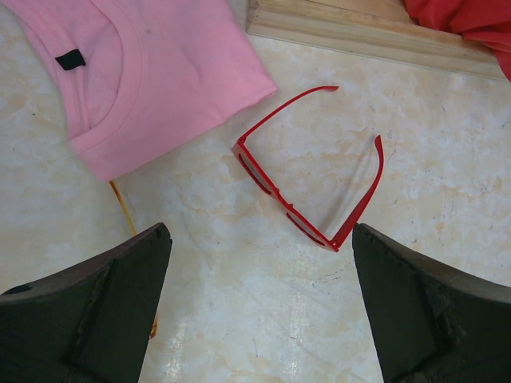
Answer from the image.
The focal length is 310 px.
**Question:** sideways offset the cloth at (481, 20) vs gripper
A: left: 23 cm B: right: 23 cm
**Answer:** B

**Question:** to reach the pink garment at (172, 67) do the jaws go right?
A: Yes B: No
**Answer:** B

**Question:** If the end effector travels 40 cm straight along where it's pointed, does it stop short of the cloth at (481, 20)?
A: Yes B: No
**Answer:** B

